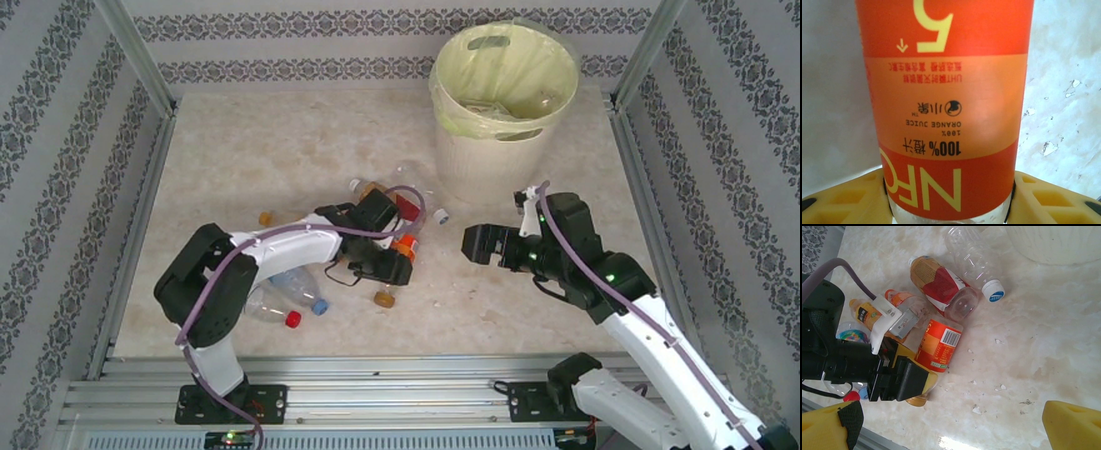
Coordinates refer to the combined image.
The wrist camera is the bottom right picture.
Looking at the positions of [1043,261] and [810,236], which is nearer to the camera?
[1043,261]

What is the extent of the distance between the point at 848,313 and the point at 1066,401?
588mm

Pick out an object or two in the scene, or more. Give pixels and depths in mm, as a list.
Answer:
- red-labelled bottle [937,282]: 312 mm

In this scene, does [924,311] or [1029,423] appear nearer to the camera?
[1029,423]

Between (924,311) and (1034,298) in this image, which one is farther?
(924,311)

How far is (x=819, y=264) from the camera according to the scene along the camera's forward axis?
0.715 metres

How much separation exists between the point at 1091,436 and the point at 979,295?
11.79 inches

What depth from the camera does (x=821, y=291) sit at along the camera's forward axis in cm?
18.0

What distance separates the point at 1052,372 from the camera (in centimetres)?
25.1

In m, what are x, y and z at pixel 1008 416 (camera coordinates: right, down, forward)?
(0.083, 0.115, 0.266)

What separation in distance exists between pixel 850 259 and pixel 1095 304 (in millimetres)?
716

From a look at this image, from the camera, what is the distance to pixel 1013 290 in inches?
12.15

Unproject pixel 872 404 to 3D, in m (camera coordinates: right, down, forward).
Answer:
(-0.181, 0.151, 0.416)

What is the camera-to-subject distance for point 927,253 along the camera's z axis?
17.33 inches

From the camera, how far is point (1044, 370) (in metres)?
0.257

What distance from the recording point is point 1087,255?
0.804 ft

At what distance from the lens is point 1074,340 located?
9.74 inches

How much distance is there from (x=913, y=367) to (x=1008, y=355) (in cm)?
14.6
